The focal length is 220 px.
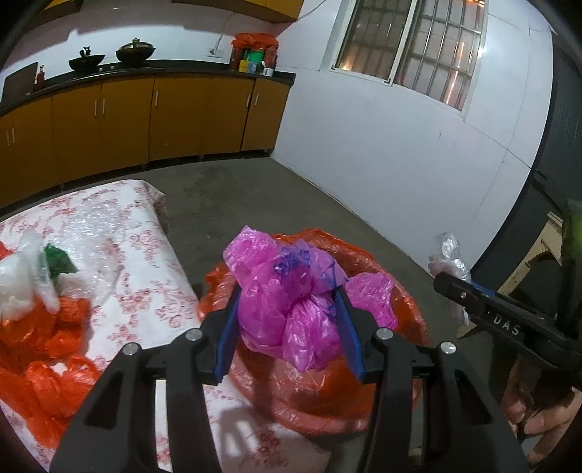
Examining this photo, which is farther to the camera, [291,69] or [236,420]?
[291,69]

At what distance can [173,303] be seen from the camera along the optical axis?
0.667 ft

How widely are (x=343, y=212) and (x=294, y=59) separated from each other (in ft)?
4.76

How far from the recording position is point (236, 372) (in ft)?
0.54

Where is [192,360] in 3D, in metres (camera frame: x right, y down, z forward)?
(-0.032, 0.040, 0.061)

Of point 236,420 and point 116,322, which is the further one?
point 116,322

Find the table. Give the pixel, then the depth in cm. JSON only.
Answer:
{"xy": [153, 291], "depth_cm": 20.5}

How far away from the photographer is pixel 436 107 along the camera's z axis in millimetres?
931

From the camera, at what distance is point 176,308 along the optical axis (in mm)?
200

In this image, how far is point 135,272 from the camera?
0.21 m

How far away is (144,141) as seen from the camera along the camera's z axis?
1208 mm

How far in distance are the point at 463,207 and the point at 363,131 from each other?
0.82 meters

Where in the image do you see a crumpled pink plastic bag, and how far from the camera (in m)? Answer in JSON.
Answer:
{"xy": [291, 298], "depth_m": 0.104}

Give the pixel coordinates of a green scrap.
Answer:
(58, 260)

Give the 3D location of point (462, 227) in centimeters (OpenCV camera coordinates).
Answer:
(99.9, -6.4, 101.5)

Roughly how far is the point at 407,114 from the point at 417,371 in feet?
4.83

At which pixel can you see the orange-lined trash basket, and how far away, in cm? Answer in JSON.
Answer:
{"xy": [407, 308], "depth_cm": 28.8}

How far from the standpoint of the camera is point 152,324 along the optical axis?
6.95 inches

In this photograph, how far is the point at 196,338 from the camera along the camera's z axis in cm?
7.0

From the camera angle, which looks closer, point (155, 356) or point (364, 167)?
point (155, 356)

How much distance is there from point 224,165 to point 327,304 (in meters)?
1.79
